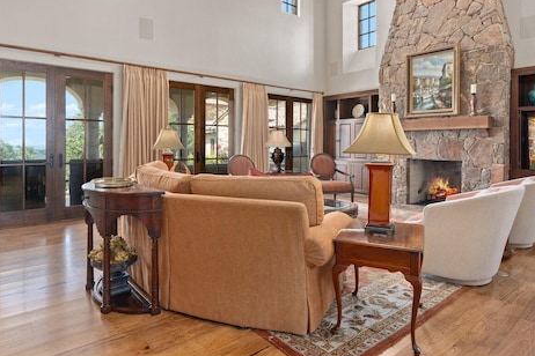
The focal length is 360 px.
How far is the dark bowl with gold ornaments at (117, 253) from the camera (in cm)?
277.5
